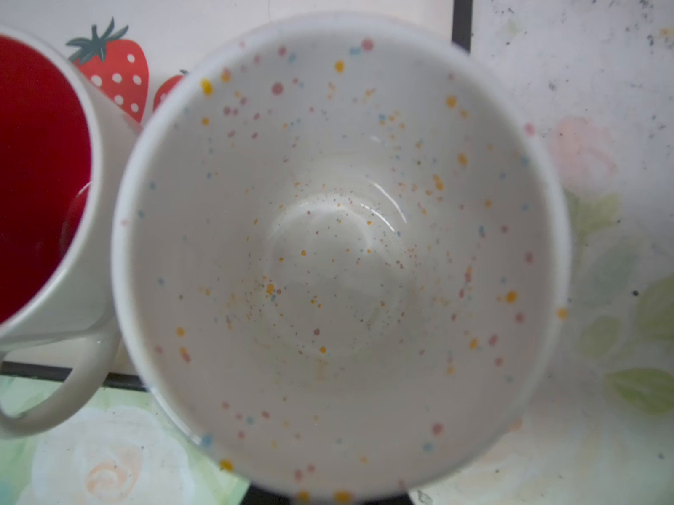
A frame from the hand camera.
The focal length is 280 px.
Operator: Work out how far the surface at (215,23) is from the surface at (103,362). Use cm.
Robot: I'd say 17.9 cm.
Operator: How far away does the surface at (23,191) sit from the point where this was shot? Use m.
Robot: It's about 0.117 m away.
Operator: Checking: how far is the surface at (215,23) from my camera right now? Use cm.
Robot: Its depth is about 16.6 cm.
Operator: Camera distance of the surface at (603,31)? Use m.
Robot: Maybe 0.174 m.
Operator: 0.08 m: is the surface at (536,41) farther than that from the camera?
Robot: yes
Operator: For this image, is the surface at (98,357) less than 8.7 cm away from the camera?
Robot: no
